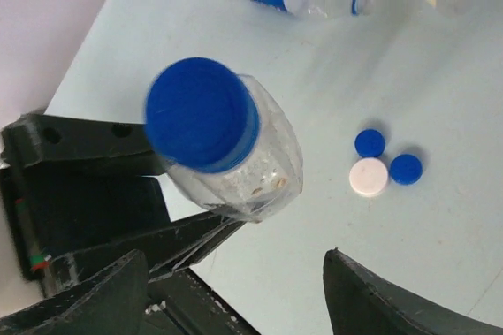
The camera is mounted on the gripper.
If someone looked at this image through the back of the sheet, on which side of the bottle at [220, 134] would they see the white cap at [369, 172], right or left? left
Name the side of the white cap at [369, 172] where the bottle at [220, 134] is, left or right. left
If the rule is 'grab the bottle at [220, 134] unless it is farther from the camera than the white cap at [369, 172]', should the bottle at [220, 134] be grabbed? yes
